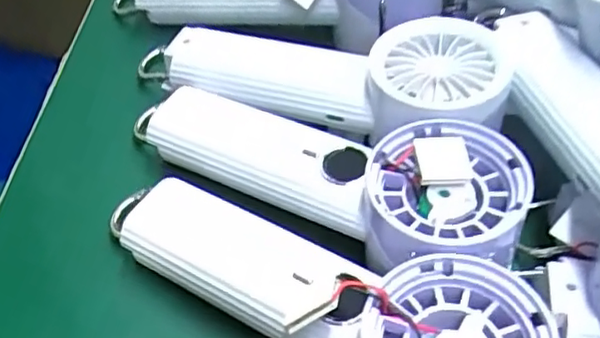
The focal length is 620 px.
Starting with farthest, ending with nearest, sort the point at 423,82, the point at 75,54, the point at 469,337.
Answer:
the point at 75,54, the point at 423,82, the point at 469,337

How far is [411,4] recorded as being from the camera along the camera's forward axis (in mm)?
369

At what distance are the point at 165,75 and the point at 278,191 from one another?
9.8 centimetres

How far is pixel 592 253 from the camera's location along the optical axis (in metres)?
0.259

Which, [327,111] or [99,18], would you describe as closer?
[327,111]

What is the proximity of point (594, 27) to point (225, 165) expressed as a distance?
17.5 centimetres

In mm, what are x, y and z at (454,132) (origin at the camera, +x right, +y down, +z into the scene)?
(64, -15, 258)

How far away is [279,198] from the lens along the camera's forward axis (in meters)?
0.278

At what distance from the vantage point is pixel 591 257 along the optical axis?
260 millimetres

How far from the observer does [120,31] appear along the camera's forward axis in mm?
362

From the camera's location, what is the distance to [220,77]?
12.09 inches

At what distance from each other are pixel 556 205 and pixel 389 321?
124mm

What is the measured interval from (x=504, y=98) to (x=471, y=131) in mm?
39

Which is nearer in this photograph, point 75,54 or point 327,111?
point 327,111

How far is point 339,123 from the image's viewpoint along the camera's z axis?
0.988ft

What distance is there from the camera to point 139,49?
1.150 ft

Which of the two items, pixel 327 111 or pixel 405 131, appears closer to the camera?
pixel 405 131

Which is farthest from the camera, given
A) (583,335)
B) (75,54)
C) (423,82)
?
(75,54)

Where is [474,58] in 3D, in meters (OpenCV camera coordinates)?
(0.080, -0.051, 0.286)

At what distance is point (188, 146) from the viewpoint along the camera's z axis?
290mm

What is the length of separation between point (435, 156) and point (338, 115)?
0.055 m

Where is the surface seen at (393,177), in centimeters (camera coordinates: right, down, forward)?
(3.8, 0.4, 25.3)

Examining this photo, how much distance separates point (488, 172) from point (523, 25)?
93mm
